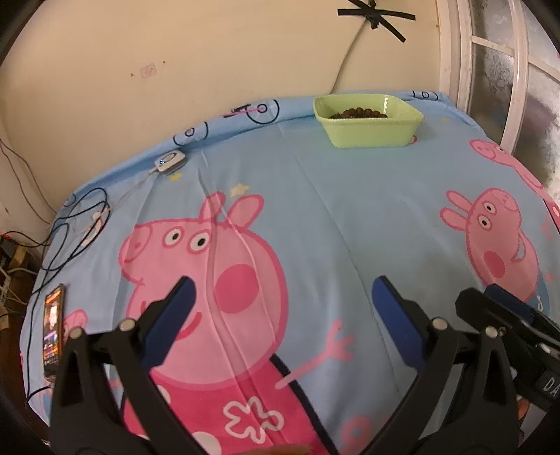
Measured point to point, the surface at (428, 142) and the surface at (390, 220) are 217 millimetres apart.
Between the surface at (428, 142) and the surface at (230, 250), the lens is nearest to the surface at (230, 250).
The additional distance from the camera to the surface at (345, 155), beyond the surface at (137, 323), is 232 millimetres.
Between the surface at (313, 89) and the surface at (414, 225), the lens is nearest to the surface at (414, 225).
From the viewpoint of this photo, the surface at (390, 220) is 201 millimetres away.
